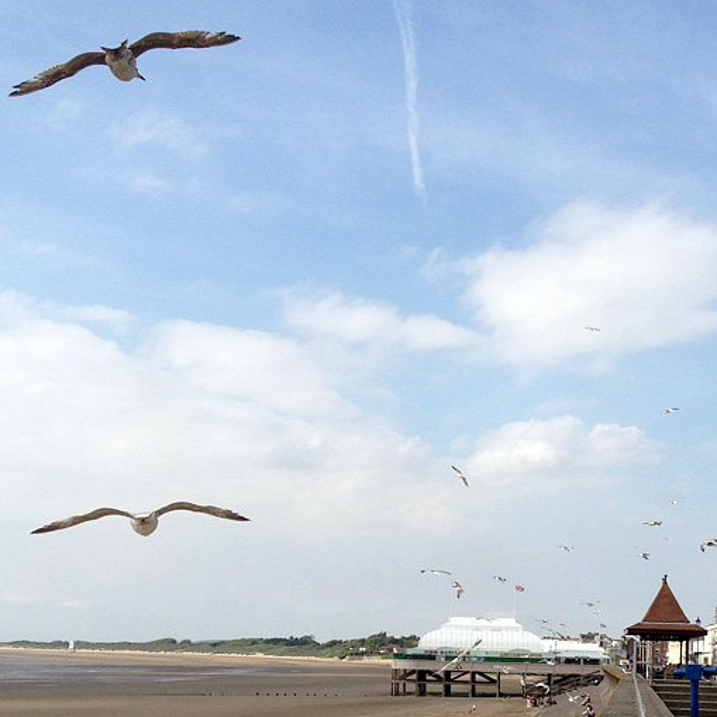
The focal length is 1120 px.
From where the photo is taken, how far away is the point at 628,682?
1534 inches

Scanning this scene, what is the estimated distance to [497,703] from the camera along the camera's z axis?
6286cm

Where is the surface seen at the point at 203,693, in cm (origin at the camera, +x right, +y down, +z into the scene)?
(-878, 1908, 6496)

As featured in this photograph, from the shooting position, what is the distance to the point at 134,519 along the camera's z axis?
16268 millimetres

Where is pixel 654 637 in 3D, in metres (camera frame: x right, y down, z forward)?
(9.11, 8.58, 34.36)

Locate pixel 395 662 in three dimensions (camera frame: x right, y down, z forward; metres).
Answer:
(2.57, 20.97, 77.93)

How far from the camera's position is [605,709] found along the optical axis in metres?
24.9

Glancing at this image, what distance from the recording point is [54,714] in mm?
44889

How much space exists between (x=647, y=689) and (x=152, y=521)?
16170 millimetres

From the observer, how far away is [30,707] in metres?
48.8

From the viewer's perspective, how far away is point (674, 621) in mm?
34307

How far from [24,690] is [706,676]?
3996 centimetres

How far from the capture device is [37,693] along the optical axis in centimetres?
6115

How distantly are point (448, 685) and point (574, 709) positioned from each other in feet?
96.0

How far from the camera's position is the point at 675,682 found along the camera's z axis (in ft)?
95.8
